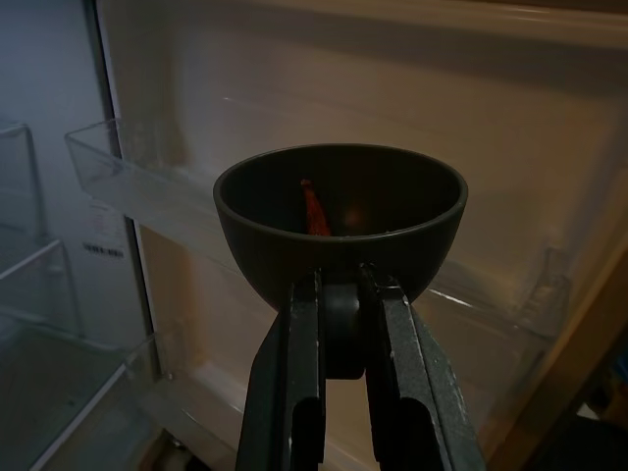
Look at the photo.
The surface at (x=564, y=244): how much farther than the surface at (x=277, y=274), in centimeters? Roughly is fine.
approx. 15 centimetres
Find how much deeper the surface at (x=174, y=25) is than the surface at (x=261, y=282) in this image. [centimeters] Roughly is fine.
approx. 24 centimetres
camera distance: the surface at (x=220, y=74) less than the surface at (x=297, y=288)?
no
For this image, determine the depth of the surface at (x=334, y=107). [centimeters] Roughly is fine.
approx. 33 centimetres
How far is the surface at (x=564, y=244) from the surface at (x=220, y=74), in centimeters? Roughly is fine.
approx. 33 centimetres
